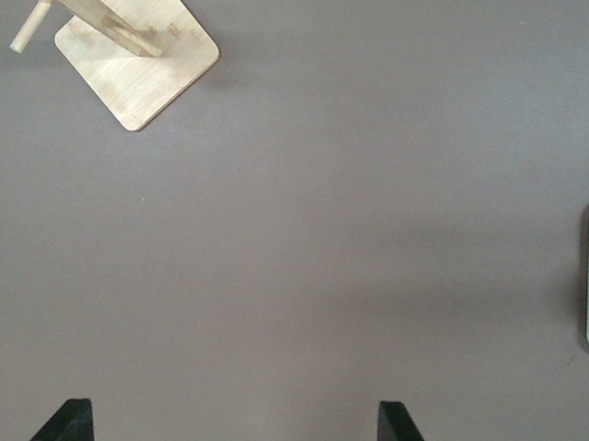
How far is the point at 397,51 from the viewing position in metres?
0.633

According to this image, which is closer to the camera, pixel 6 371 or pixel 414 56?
pixel 414 56

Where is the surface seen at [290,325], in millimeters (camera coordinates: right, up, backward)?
(-6, -147, -671)

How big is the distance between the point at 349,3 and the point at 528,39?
0.228m

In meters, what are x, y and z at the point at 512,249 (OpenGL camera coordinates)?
(0.289, -0.039, -0.660)

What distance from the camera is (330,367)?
2.224 ft

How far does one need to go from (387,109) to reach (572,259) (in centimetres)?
31.8

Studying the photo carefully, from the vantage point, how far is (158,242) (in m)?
0.659

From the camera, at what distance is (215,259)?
0.661 meters

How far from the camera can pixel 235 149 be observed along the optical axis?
2.118ft

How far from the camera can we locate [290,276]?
664mm

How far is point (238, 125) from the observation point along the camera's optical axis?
2.107 feet

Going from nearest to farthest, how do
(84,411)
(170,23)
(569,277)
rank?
1. (84,411)
2. (170,23)
3. (569,277)

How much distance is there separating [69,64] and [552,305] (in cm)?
72.3

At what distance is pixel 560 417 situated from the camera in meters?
0.686

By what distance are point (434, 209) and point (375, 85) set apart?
0.179m

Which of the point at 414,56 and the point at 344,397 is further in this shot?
the point at 344,397

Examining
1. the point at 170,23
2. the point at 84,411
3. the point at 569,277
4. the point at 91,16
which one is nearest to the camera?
the point at 84,411

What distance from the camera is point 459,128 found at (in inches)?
25.31

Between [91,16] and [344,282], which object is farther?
[344,282]

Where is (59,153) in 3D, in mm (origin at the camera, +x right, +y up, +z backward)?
(-321, 92, -646)

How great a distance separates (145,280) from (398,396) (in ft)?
1.287

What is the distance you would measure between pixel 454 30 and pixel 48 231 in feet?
1.972
